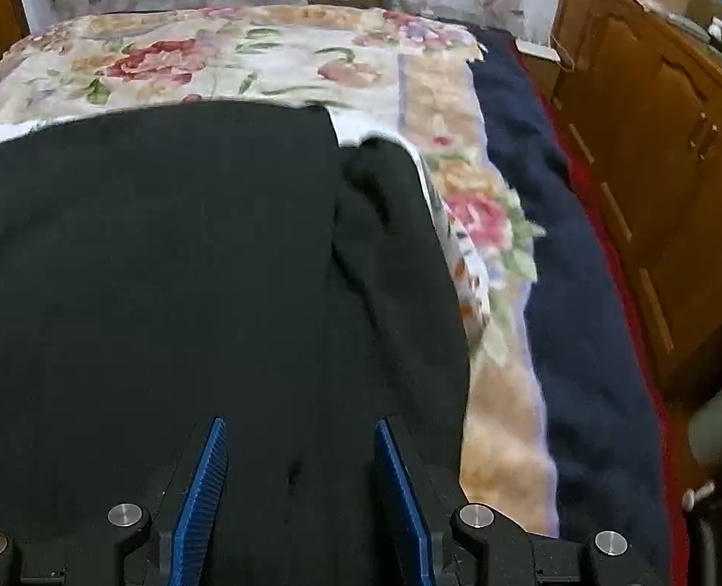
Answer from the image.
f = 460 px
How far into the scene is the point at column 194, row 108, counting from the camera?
8.6 in
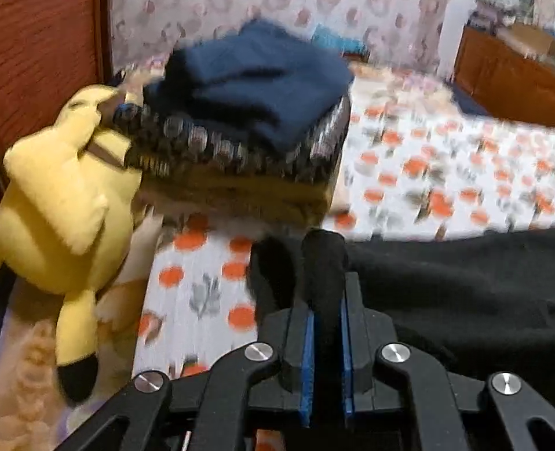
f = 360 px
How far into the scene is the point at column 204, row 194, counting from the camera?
11.1 in
